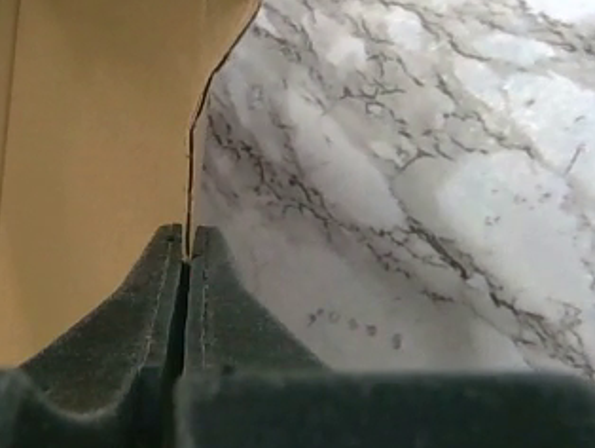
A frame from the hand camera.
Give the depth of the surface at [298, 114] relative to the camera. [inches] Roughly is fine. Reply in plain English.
The scene depth at the surface at [298, 114] is 13 inches.
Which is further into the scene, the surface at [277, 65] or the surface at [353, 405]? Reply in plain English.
Between the surface at [353, 405] and the surface at [277, 65], the one that lies farther from the camera is the surface at [277, 65].
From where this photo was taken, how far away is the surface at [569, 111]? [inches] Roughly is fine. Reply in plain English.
The surface at [569, 111] is at a depth of 11 inches.
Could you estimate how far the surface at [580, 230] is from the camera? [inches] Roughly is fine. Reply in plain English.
Along the camera's viewing axis, the surface at [580, 230] is 11 inches out.
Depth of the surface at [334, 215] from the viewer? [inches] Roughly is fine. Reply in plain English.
From where the picture was taken, the surface at [334, 215] is about 12 inches away.
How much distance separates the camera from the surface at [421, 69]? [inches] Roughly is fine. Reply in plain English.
In camera coordinates, the surface at [421, 69] has a depth of 12 inches.
